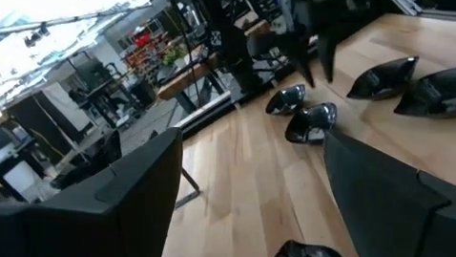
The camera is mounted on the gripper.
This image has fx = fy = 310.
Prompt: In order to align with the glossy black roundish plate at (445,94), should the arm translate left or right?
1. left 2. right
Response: 2

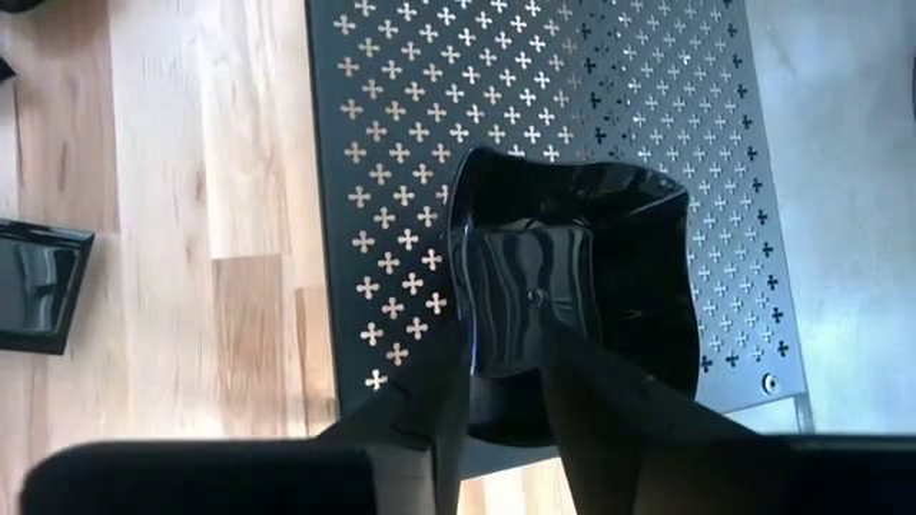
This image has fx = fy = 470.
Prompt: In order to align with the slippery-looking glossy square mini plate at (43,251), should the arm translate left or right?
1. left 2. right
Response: 1

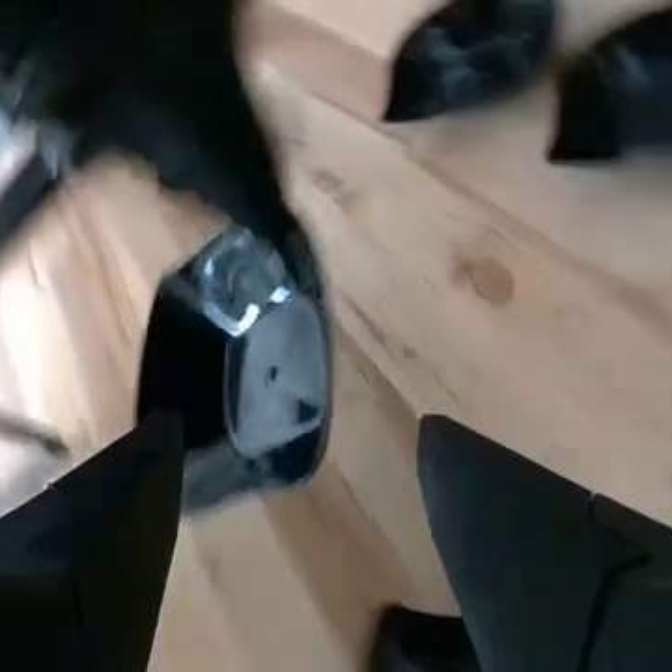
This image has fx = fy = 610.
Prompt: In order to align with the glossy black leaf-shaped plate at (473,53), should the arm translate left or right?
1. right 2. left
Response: 1

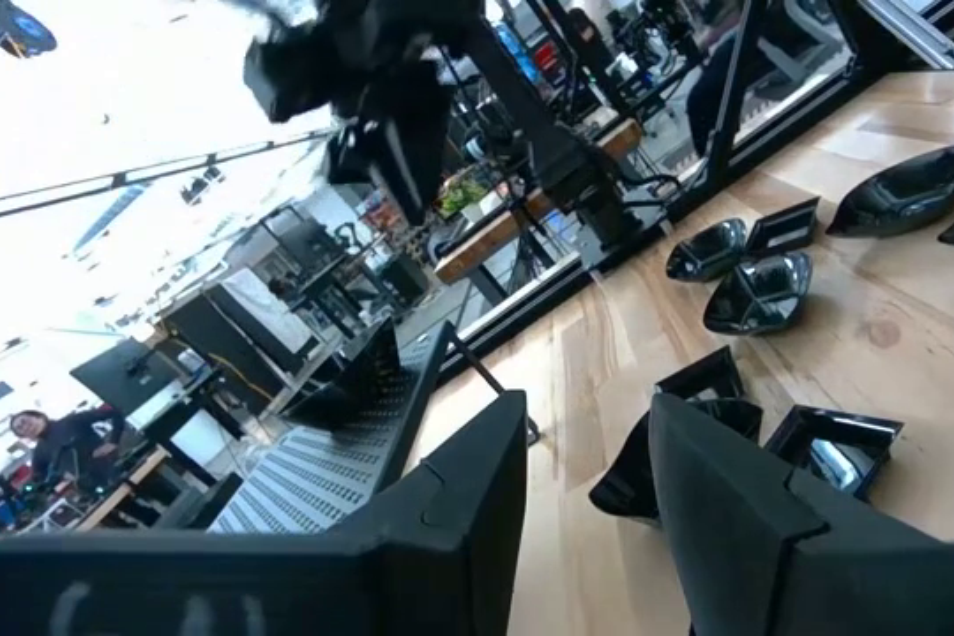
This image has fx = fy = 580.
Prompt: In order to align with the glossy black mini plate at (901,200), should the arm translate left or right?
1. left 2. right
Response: 2

